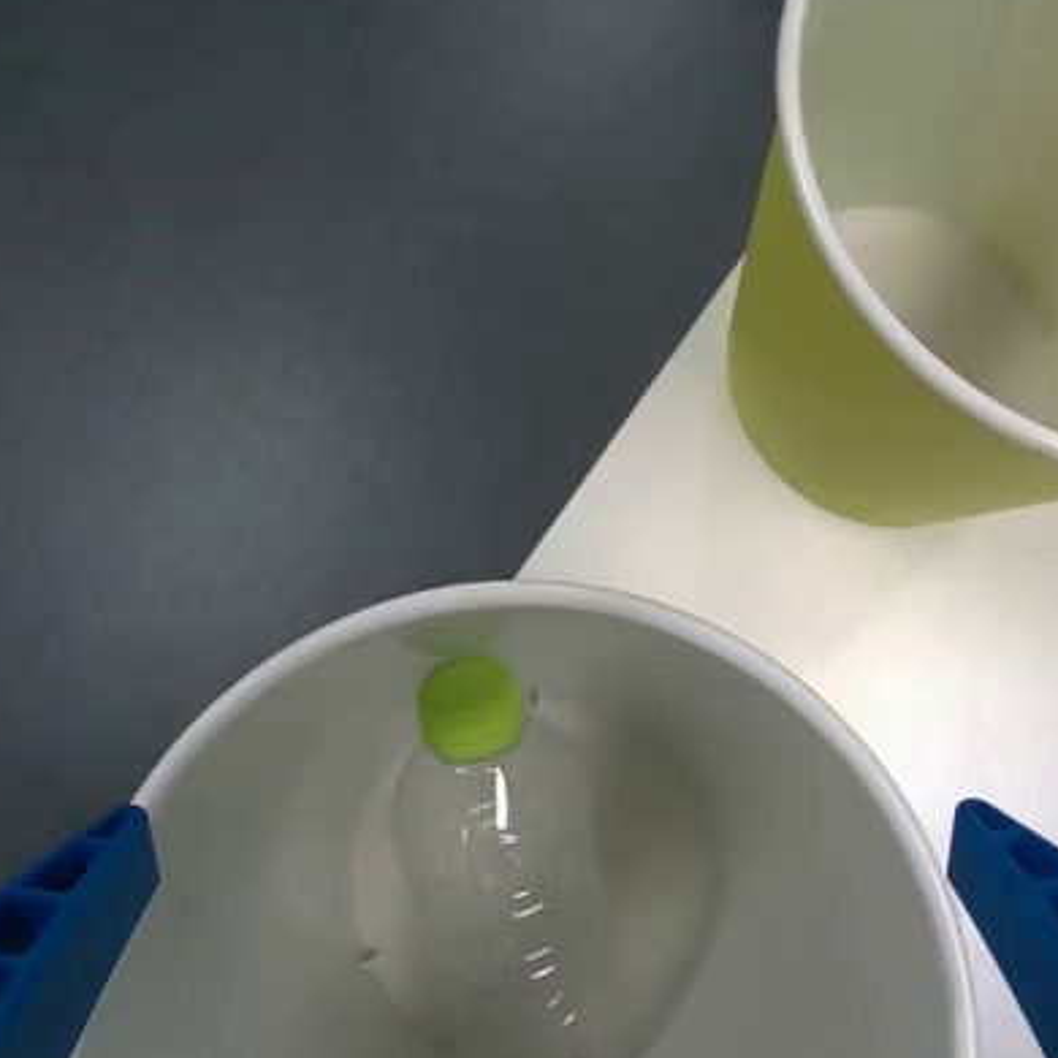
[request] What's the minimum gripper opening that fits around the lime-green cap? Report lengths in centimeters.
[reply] 3.0
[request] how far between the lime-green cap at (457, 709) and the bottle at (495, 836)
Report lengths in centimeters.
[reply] 16.9
